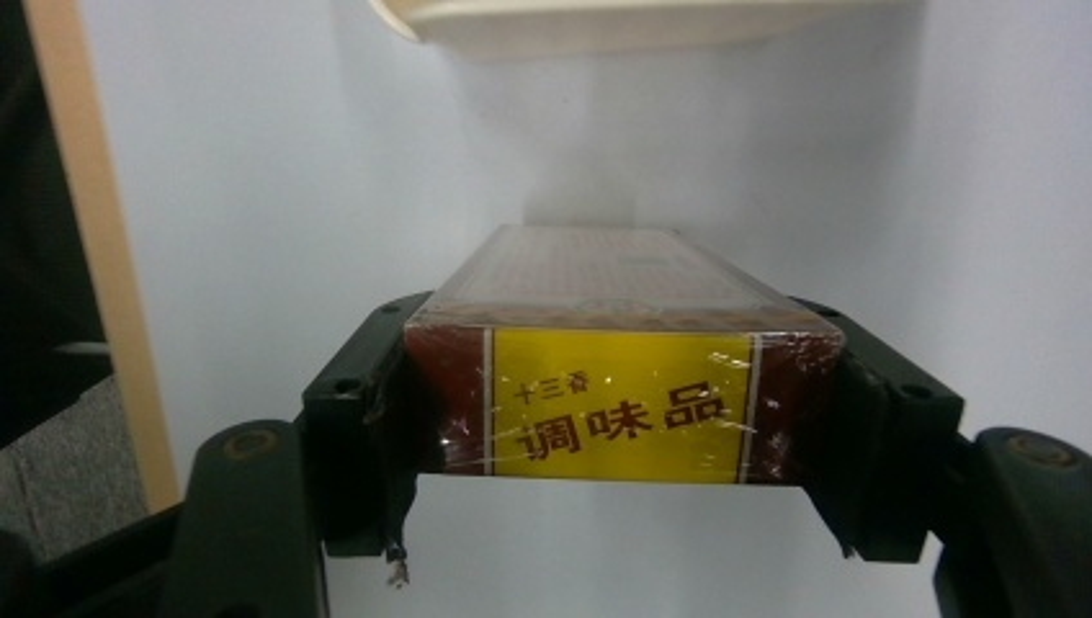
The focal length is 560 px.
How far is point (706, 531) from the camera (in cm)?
24.7
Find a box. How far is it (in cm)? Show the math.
Location: (619, 364)
Edge pixels: (407, 347), (834, 361)
Apparent span = sqrt((834 - 407)^2 + (361 - 347)^2) = 427 px
Actual span: about 5.8 cm
Distance from the camera = focal length * actual span / apparent span = 560 * 5.8 / 427 = 7.6 cm
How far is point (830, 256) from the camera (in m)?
0.214
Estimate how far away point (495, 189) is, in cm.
21.0
